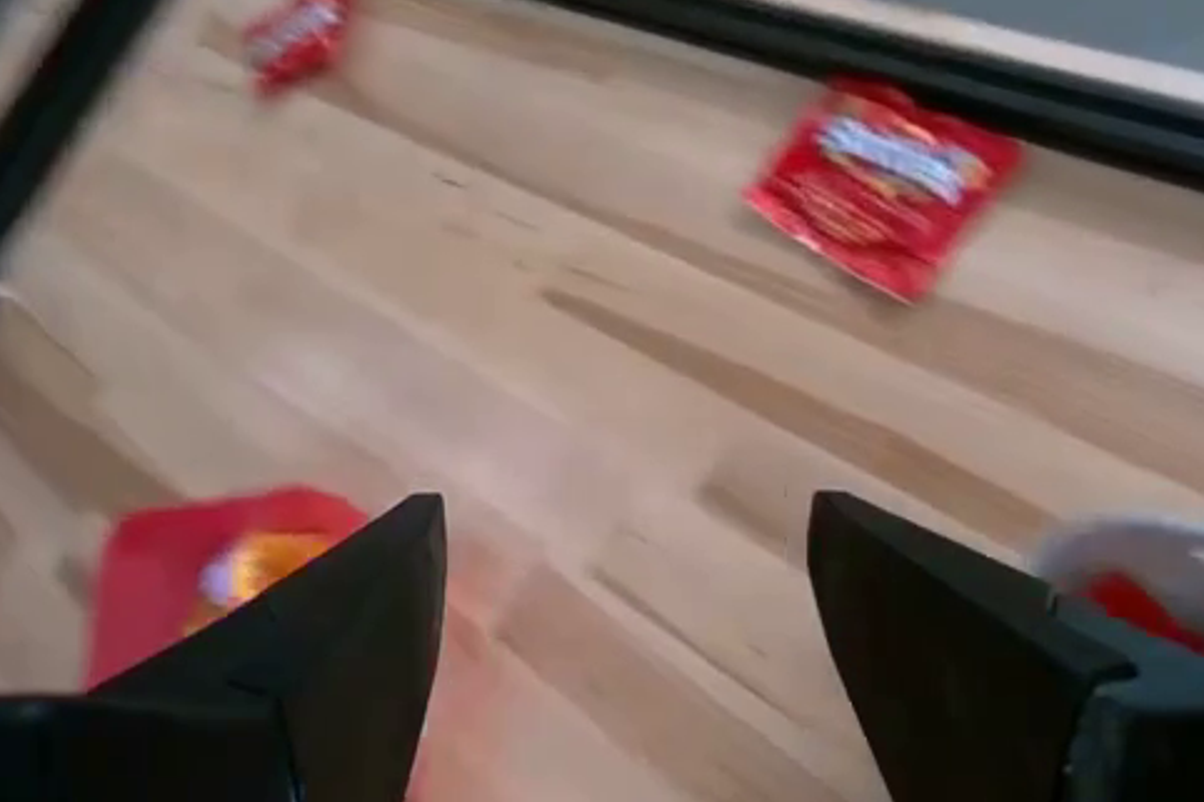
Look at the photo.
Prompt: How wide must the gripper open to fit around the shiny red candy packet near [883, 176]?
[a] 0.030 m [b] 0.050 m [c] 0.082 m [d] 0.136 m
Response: [c]

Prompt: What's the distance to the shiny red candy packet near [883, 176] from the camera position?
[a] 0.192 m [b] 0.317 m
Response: [b]

